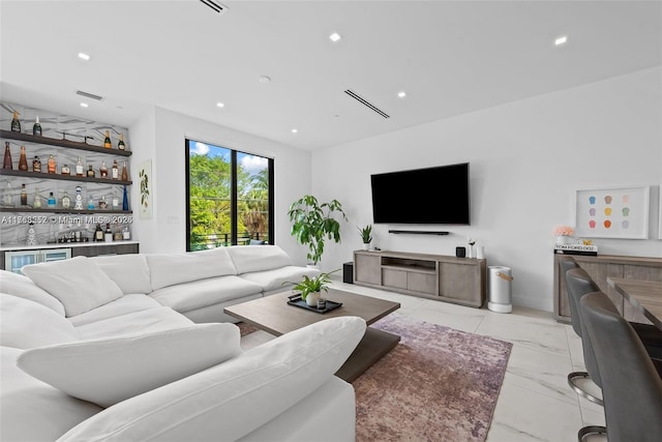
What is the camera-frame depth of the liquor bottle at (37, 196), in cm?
383.3
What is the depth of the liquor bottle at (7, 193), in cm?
367.0
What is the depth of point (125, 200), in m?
4.609
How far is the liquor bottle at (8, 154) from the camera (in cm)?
358.8
